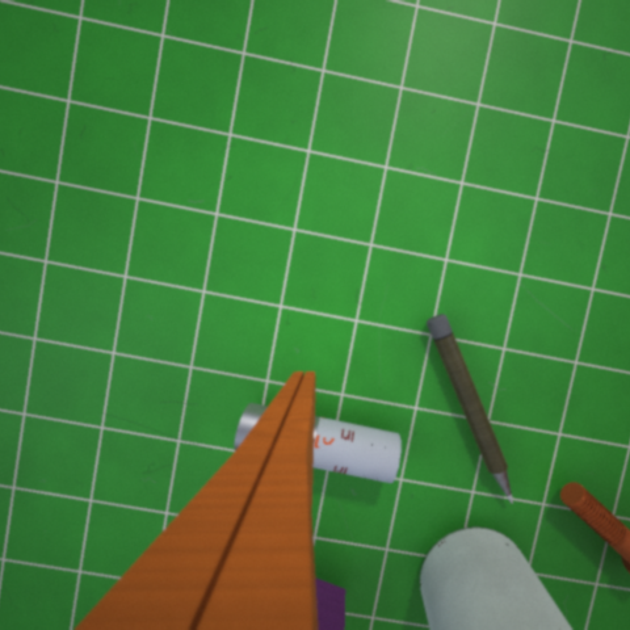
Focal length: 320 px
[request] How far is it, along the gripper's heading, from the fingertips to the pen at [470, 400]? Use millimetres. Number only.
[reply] 22
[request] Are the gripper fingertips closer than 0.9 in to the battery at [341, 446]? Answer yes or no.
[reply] no
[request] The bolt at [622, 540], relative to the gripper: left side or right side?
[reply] right
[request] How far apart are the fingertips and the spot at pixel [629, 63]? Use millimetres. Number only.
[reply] 204
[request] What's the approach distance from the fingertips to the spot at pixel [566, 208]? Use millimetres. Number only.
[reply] 59
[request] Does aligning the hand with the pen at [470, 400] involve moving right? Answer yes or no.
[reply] yes
